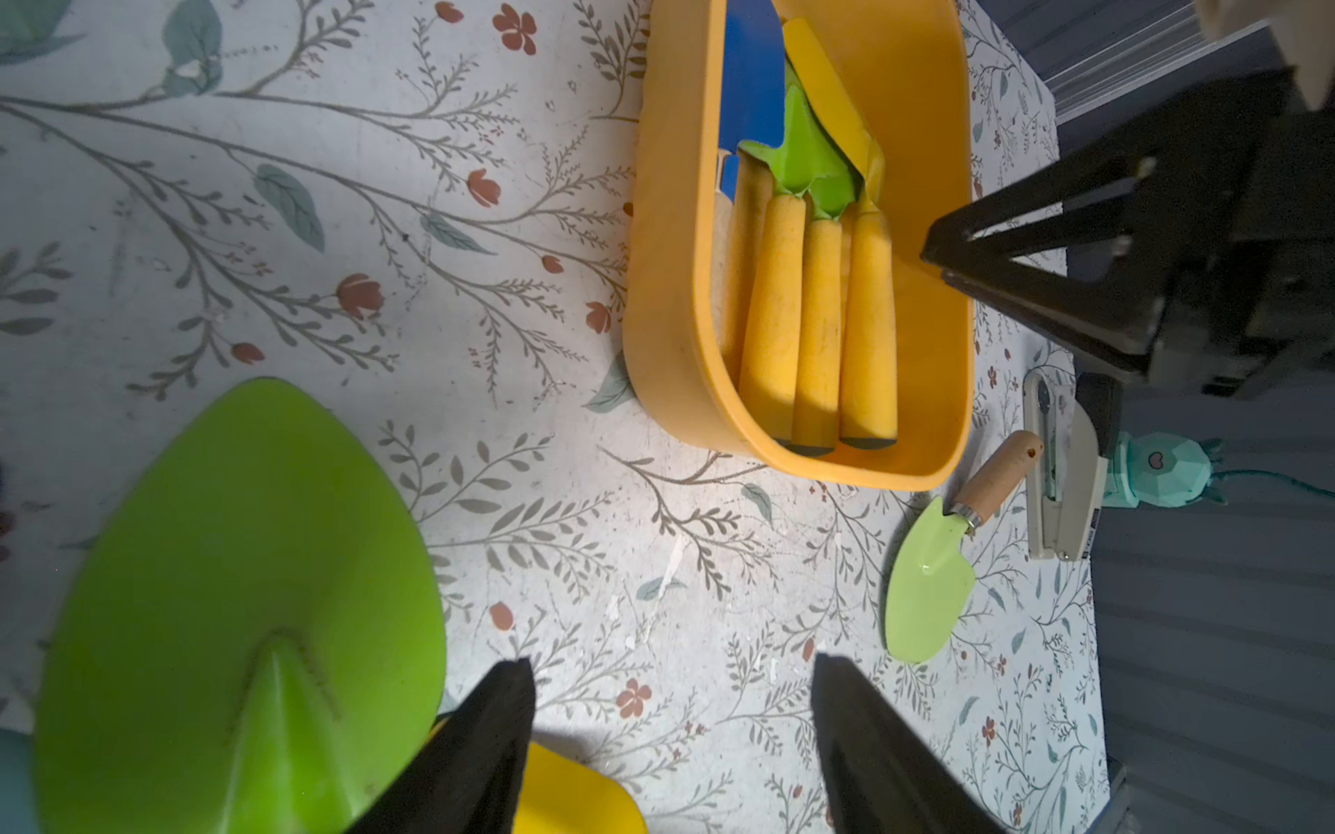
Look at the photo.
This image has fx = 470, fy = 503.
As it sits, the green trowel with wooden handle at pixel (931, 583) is 3.0 centimetres tall.
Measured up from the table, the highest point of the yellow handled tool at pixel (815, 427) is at 3.0 centimetres.
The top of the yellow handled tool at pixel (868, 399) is 4.4 centimetres above the table.
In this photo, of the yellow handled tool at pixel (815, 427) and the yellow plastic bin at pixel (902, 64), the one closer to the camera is the yellow handled tool.
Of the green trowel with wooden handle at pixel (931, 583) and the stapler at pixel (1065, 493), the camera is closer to the green trowel with wooden handle.
